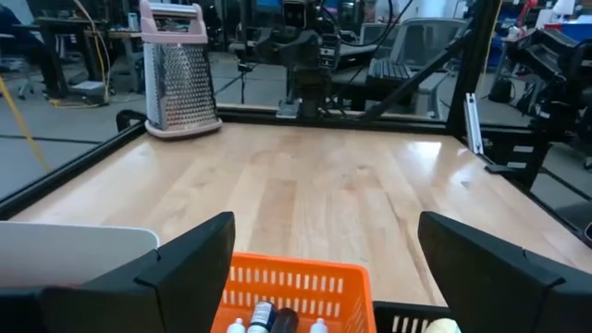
How much distance separates the camera from the point at 205,23? Measure in centimeters.
61.8
What's the depth to the point at 152,96? Measure in centimeters.
59.1
Please determine how far apart the point at 12,197 and the point at 42,142 are. Measure in centimeters.
296.6
Work out how far the point at 34,66 is from the point at 439,35. Measure in centimeters.
467.2
Is the distance from the camera to the point at 439,35 greater than the distance to the point at 34,66? (Y/N)
N
